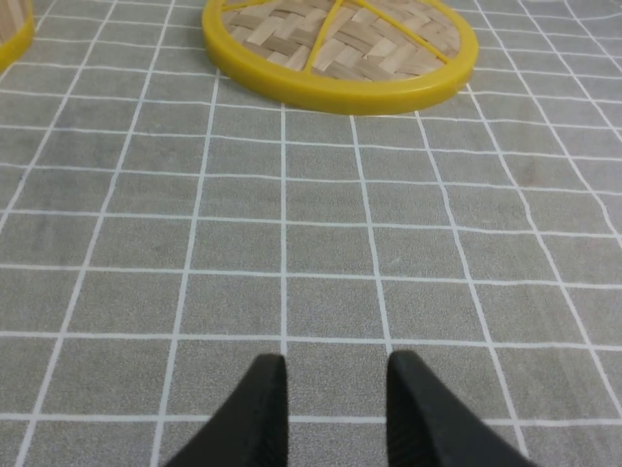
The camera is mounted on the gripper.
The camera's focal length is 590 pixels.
The depth at the steamer lid at pixel x=339, y=49 is 425 millimeters.
The depth at pixel x=238, y=284 is 285 millimeters.
The depth at pixel x=271, y=43 is 430 millimeters.
The depth at pixel x=137, y=335 is 258 millimeters.
The depth at pixel x=343, y=436 is 231 millimeters.
